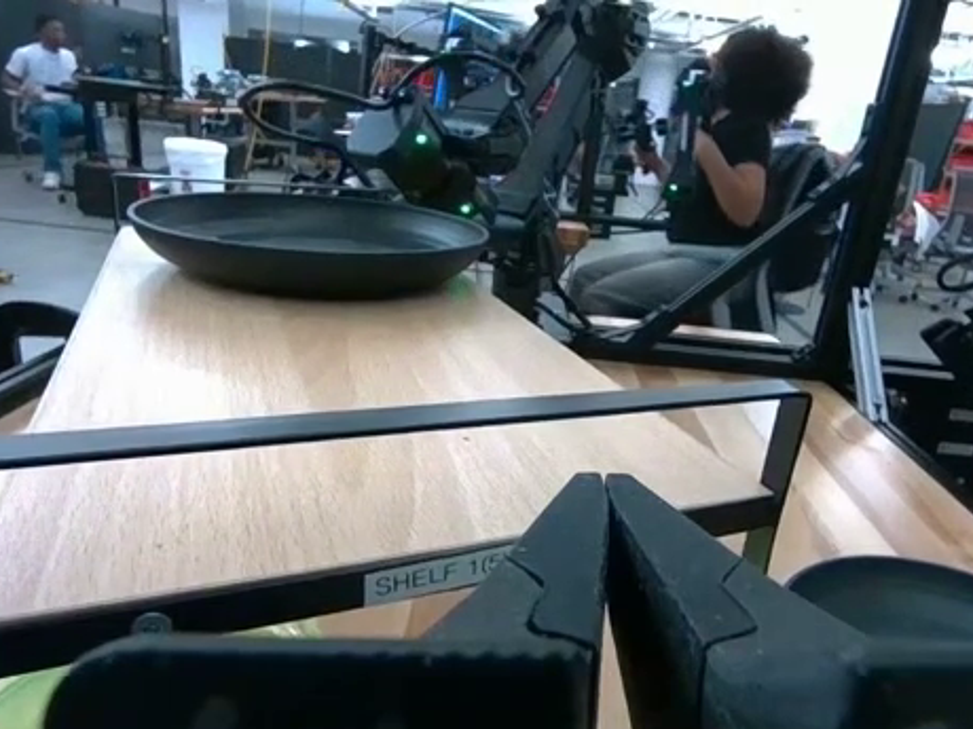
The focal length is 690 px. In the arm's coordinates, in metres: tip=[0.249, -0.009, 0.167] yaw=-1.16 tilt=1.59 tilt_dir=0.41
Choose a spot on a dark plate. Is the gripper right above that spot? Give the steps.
Dark plate: at (897, 599)
Going straight down, the gripper lands: below the picture
Error right in the picture ≈ 0.209 m
Error up in the picture ≈ 0.234 m
Picture right, in the arm's axes = (cos(yaw), sin(yaw)) = (cos(-1.16), sin(-1.16)) = (0.399, -0.917)
Picture up, in the arm's axes = (-sin(yaw), cos(yaw)) = (0.917, 0.399)
Move = error right × picture right + error up × picture up = 0.209 × (0.399, -0.917) + 0.234 × (0.917, 0.399) = (0.298, -0.098) m
New position = tip + move = (0.249, -0.009) + (0.298, -0.098) = (0.547, -0.107) m
Distance to move = √(0.298² + (-0.098)²) = 0.314 m
Lined up (within 0.02 m)? 0.314 ≥ 0.02, so no
